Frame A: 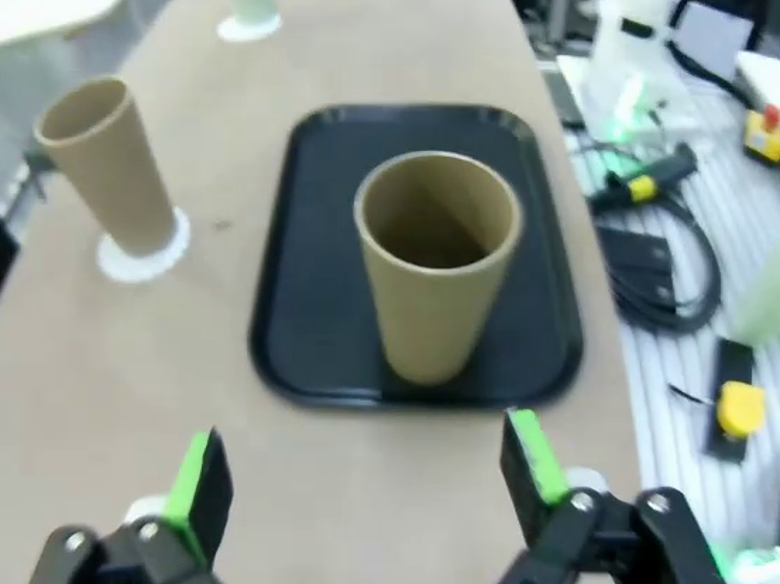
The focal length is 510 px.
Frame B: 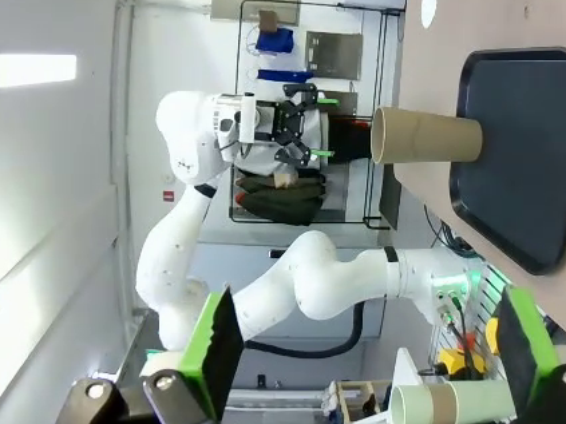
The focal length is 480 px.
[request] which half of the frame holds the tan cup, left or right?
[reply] right
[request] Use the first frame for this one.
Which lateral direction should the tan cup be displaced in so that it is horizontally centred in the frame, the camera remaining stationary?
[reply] right
